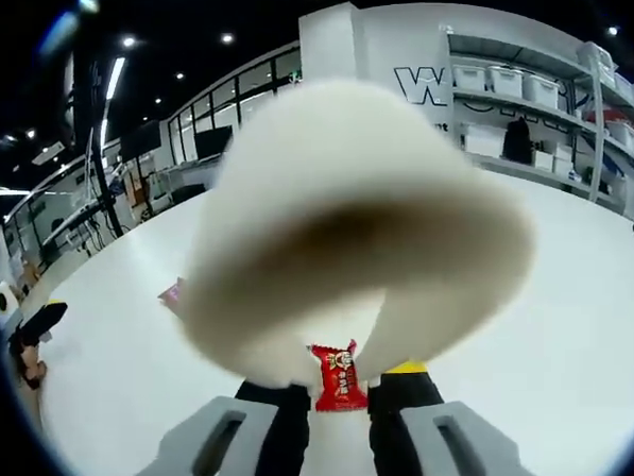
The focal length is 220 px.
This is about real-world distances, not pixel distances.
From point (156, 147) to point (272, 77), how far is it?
2244mm

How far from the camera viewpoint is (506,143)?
1.376 metres

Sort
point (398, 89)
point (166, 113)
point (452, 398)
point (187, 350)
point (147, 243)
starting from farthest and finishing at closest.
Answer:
1. point (166, 113)
2. point (398, 89)
3. point (147, 243)
4. point (187, 350)
5. point (452, 398)

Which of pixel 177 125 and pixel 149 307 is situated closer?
pixel 149 307

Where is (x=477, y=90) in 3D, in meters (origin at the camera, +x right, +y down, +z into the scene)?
(1.183, -1.156, 1.101)

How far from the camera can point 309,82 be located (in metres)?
2.149

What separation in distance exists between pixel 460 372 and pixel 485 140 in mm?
2007

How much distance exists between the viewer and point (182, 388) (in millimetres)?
117

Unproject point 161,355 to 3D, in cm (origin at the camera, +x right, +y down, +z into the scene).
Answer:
(-14.1, 10.1, 14.4)

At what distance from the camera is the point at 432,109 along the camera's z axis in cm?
185.4

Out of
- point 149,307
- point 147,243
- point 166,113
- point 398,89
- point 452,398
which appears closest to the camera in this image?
point 452,398

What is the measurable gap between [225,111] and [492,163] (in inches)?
178.95

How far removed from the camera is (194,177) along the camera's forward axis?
233.3 cm

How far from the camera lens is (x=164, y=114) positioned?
4.126 meters

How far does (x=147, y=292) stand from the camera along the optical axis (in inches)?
9.02

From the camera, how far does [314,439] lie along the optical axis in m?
0.088

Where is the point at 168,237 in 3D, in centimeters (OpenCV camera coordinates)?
(-30.7, -0.5, 38.9)

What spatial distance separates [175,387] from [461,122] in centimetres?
246.9

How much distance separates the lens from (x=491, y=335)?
12.3 cm

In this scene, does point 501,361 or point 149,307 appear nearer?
point 501,361

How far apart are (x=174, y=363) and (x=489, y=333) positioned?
25.7cm

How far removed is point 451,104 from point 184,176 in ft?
9.871
